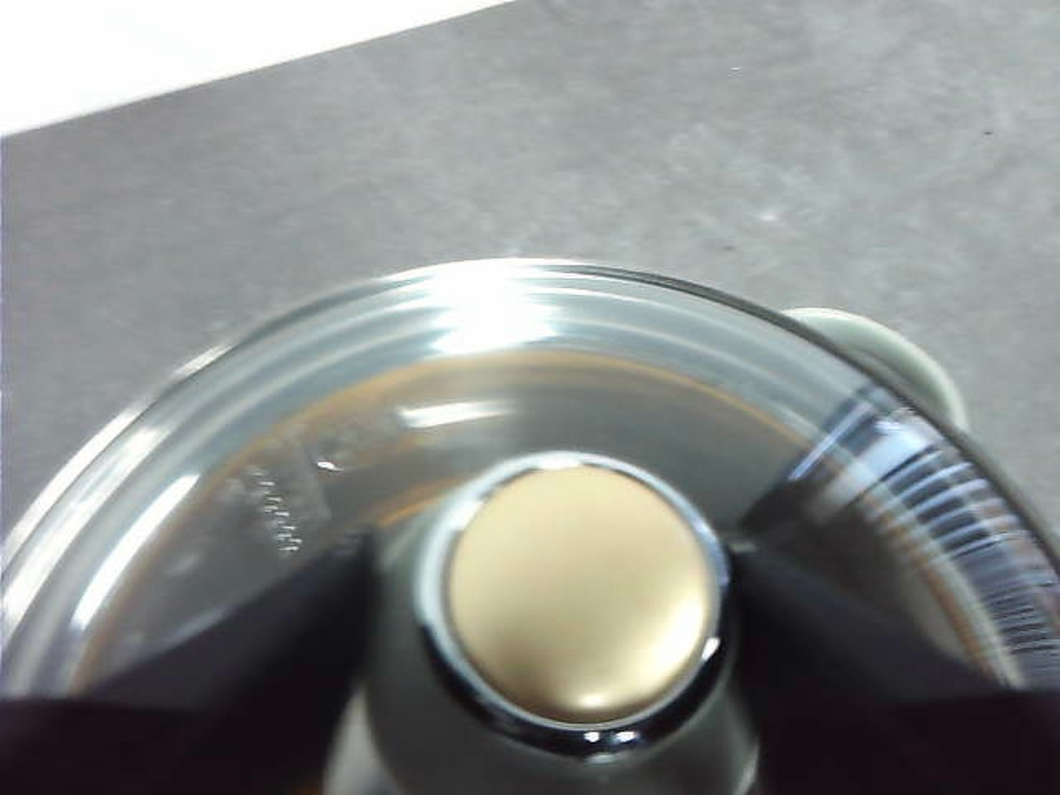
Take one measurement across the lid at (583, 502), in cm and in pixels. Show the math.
Real size ~ 22.9 cm
Edges: (37, 502), (1017, 502)
Size in the image = 1017 - 37 = 980 px
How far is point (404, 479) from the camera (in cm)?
19.5
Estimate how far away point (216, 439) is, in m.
0.191
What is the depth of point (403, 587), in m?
0.125
